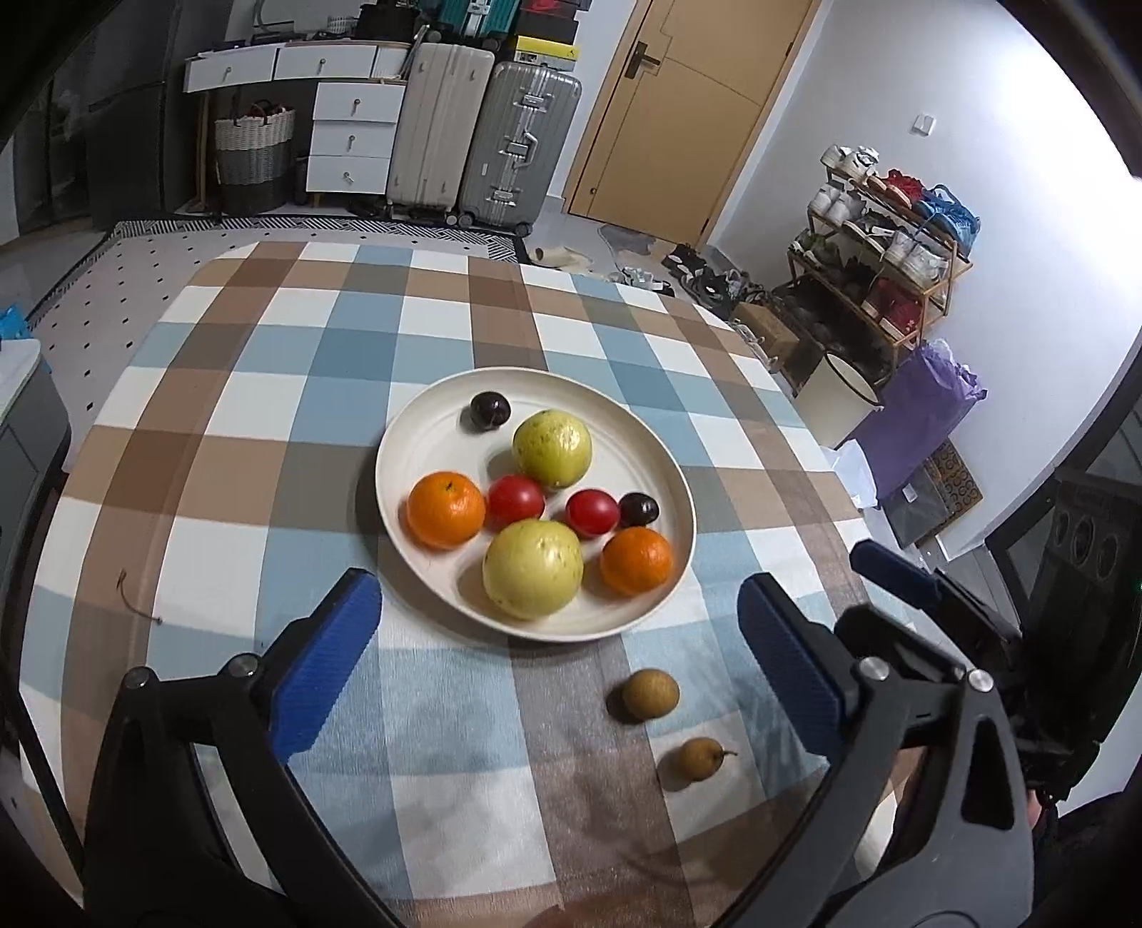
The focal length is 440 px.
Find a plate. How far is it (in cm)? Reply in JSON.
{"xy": [430, 436], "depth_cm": 26.9}
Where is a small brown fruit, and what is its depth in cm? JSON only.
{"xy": [652, 691], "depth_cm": 18.7}
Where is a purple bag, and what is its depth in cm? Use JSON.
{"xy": [933, 391], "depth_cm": 94.3}
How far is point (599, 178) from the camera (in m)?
1.99
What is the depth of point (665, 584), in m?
0.24
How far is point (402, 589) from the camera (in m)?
0.21
